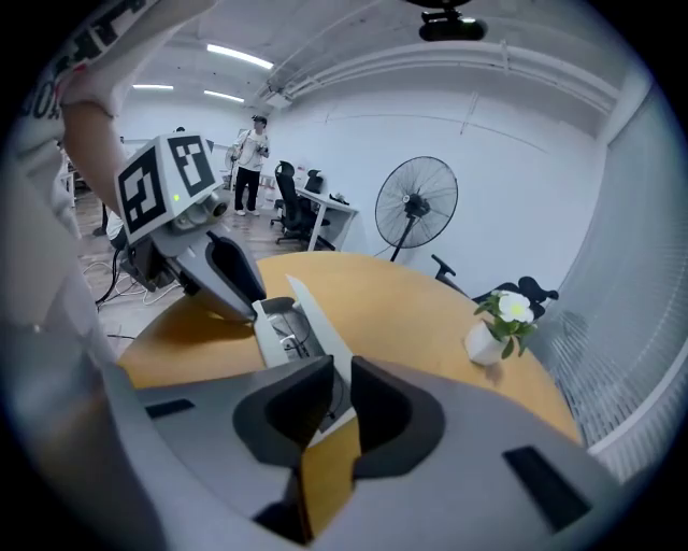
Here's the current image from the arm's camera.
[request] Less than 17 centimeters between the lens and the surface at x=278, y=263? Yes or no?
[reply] No
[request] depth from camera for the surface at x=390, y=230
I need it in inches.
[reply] 55.3 inches
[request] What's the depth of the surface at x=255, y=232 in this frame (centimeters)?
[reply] 218.0 centimeters
